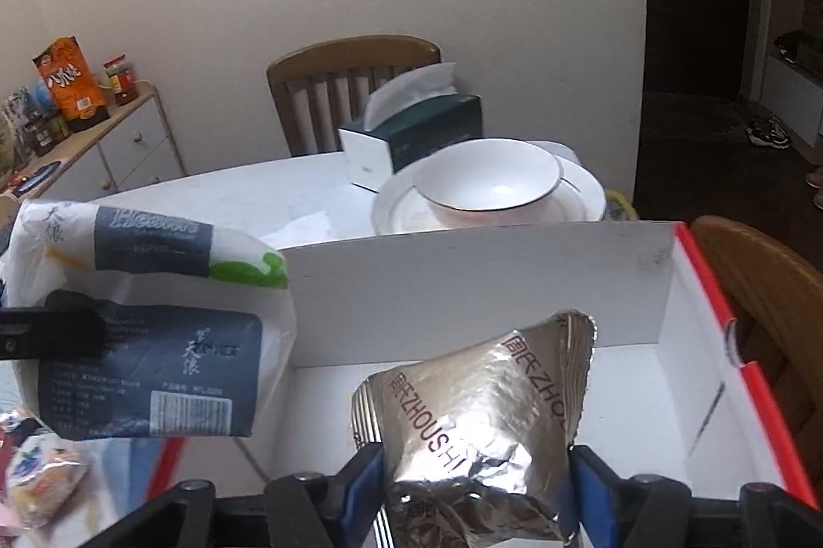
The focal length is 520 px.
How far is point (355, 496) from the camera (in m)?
0.104
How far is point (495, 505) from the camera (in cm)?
11.9
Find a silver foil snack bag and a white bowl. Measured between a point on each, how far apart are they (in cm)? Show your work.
Silver foil snack bag: pixel (477, 427), depth ≈ 12.6 cm
White bowl: pixel (474, 176), depth ≈ 42.6 cm
Offset in the image plane ≈ 15.6 cm
Depth offset = 42.6 − 12.6 = 30.0 cm
Distance = √(offset in the image plane² + depth offset²) = √(15.6² + 30.0²) = 33.8 cm
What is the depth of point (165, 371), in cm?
16.7
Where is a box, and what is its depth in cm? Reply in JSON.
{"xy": [435, 122], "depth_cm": 53.0}
